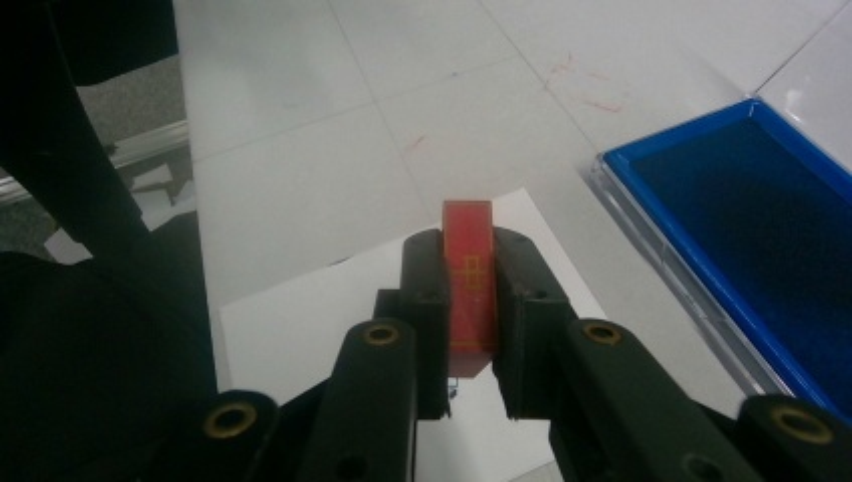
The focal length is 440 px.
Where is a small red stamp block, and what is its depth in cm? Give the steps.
Position in the image: (469, 227)
Endpoints: (466, 202), (475, 375)
Size in pixels = √((475 − 466)² + (375 − 202)²) = 173 px
True size ≈ 4.0 cm
Depth = focal length × true size / size in pixels = 440 × 4.0 / 173 = 10.2 cm
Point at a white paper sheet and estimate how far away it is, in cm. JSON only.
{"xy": [286, 326], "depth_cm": 18.5}
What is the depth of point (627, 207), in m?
0.191
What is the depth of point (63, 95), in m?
0.310
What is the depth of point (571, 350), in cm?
6.9
